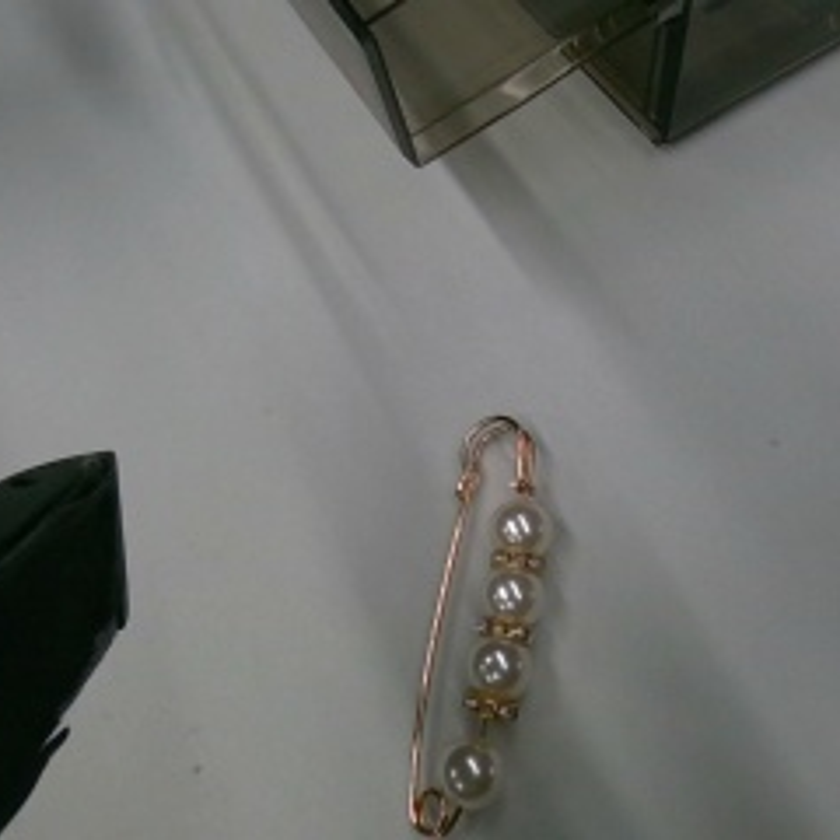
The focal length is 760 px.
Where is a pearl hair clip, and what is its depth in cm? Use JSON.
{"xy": [519, 519], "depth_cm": 14.7}
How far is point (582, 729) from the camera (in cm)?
13.4
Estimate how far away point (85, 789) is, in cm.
14.7
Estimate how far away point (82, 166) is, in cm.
21.1
